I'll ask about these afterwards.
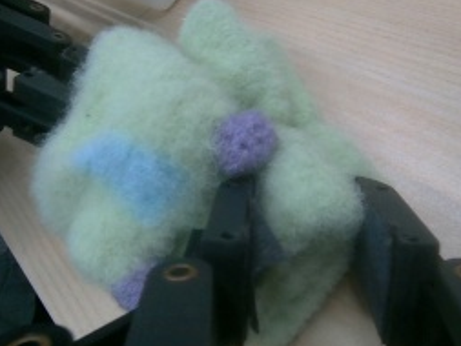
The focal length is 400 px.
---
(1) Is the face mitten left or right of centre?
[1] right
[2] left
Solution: [2]
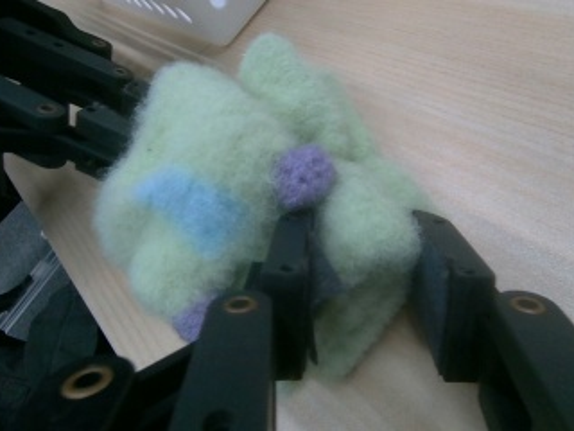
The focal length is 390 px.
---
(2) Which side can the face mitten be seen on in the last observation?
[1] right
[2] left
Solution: [2]
